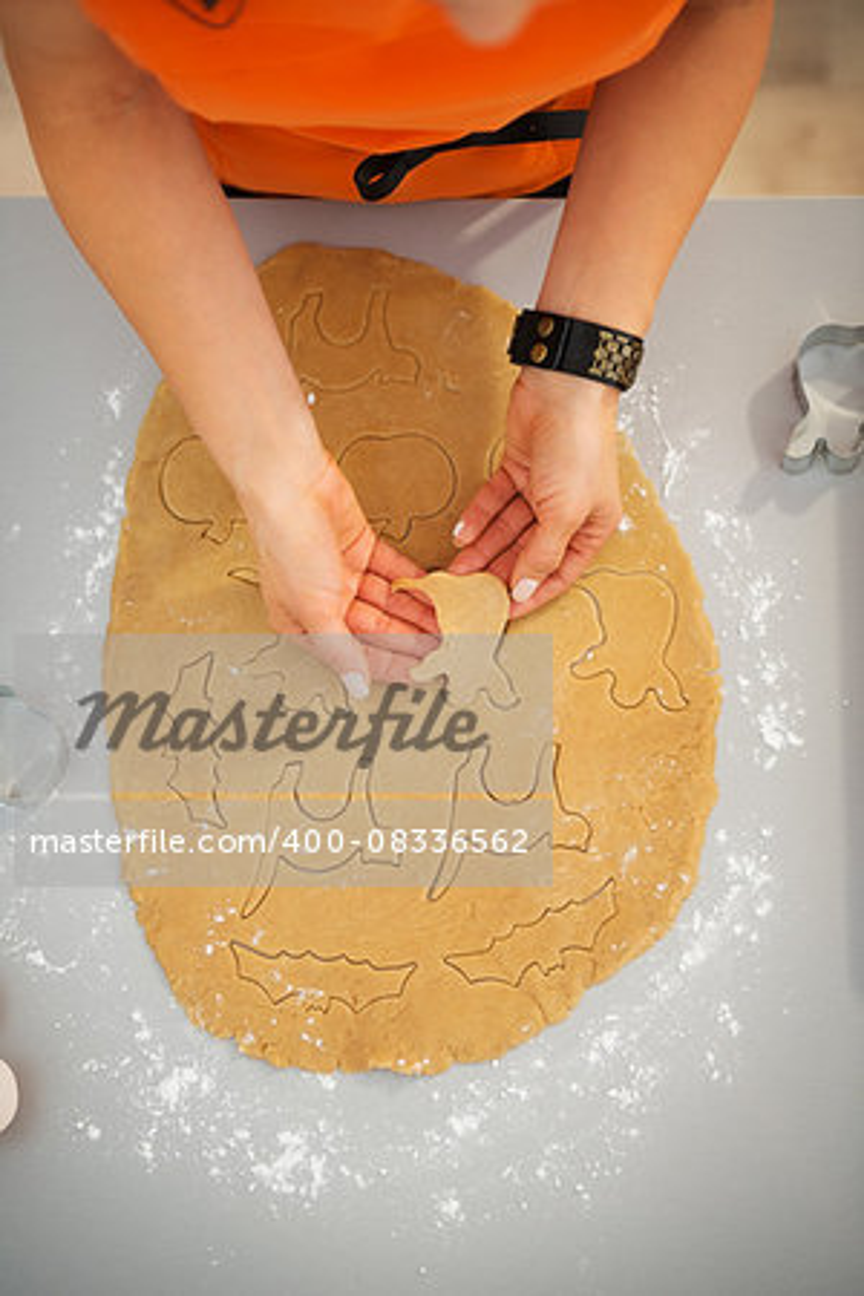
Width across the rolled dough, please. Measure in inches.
12.4 in
